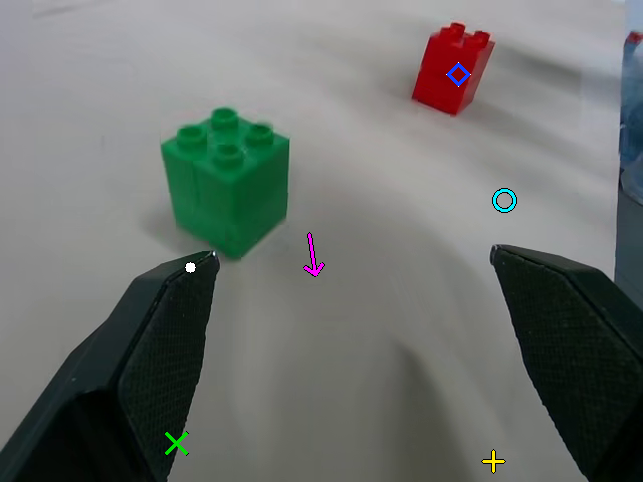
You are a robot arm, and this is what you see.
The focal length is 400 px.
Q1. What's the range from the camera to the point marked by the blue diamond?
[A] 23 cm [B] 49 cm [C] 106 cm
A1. A

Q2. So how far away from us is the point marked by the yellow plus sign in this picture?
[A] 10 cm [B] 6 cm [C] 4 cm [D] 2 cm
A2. A

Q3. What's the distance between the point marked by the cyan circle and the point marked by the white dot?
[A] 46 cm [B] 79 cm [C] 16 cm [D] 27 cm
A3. C

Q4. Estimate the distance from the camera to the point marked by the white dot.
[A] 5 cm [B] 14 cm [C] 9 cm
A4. C

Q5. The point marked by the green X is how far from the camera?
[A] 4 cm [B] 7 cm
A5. B

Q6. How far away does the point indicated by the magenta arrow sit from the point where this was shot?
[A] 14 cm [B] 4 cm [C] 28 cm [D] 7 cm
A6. A

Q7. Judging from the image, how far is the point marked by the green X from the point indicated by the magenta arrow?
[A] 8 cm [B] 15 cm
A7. A

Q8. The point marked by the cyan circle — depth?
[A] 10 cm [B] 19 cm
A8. B

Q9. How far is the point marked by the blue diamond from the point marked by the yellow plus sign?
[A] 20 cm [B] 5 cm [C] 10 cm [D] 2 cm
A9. A

